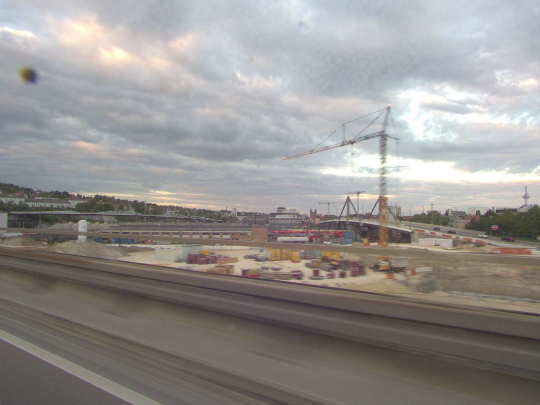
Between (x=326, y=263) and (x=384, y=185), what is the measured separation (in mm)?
22354

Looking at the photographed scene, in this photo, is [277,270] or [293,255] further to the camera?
[293,255]

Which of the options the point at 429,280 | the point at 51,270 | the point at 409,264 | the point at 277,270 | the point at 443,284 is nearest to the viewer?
the point at 51,270

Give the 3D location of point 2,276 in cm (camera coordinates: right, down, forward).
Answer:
(-540, 145, 686)

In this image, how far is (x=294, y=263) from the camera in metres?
64.6

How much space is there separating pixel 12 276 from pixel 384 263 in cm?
7170

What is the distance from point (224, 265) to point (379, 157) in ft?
141

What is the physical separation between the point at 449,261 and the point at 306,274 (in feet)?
144

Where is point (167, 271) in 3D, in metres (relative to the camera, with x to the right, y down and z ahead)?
(-15.52, 10.18, 50.79)

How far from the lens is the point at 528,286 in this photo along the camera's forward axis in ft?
210

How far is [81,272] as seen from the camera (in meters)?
4.99

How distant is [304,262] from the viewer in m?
65.9

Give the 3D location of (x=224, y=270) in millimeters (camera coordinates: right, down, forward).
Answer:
(-7019, 10115, 51350)

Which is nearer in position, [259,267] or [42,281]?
[42,281]

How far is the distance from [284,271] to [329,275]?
23.0 ft

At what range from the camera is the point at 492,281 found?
67.9 meters

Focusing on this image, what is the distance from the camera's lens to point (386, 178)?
73.7 m

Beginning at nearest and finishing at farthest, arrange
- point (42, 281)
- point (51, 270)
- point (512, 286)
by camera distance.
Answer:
point (51, 270) < point (42, 281) < point (512, 286)

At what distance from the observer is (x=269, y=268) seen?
58.2 metres

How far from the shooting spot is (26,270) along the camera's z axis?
6.44 metres

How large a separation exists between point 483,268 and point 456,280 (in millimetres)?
6426

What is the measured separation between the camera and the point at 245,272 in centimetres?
4982

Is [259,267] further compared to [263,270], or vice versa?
[259,267]
